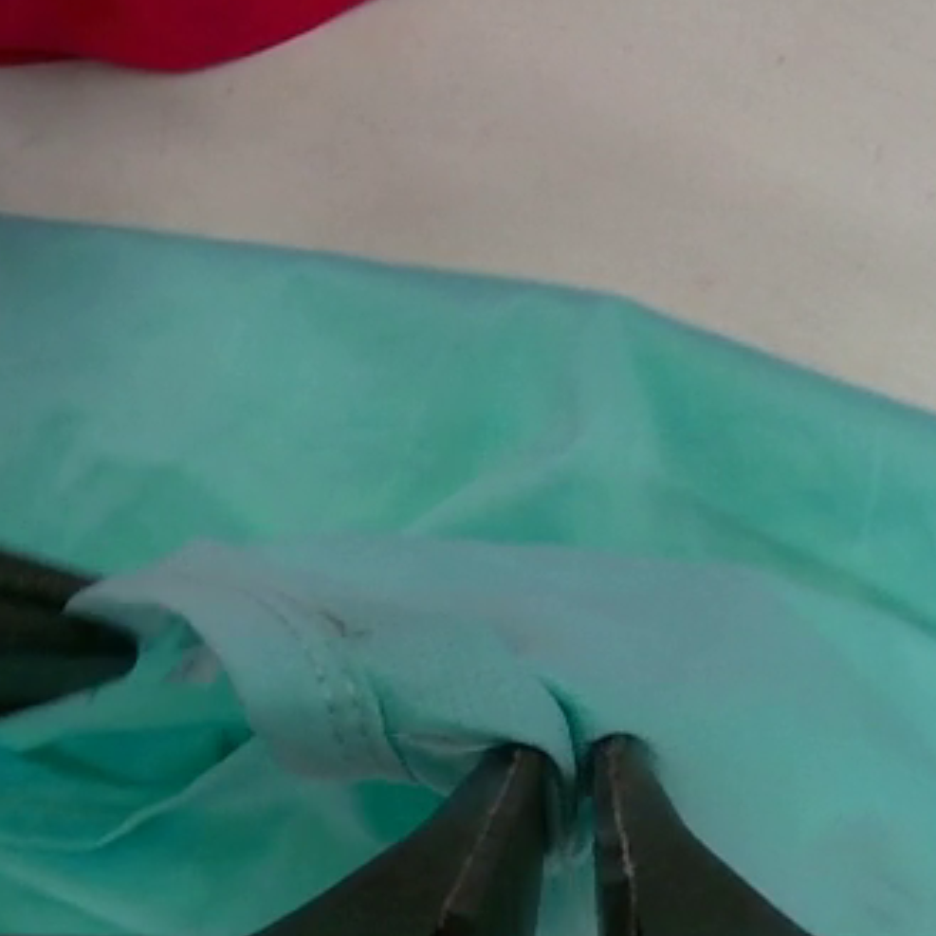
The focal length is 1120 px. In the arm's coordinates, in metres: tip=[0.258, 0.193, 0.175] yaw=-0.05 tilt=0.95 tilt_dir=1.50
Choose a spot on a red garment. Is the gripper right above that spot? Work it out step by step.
Red garment: at (149, 1)
Spot straight below the gripper: (568, 755)
Offset right in the image ≈ -0.116 m
Offset up in the image ≈ 0.193 m
Image right, in the arm's axes = (cos(yaw), sin(yaw)) = (cos(-0.05), sin(-0.05)) = (0.999, -0.050)
Image up, in the arm's axes = (-sin(yaw), cos(yaw)) = (0.050, 0.999)
Move = offset right · image right + offset up · image up = -0.116 · (0.999, -0.050) + 0.193 · (0.050, 0.999) = (-0.106, 0.199) m
Goal = tip + move = (0.258, 0.193) + (-0.106, 0.199) = (0.152, 0.392) m
Length of the move = √((-0.106)² + 0.199²) = 0.225 m
Lined up (within 0.02 m)? 0.225 ≥ 0.02, so no
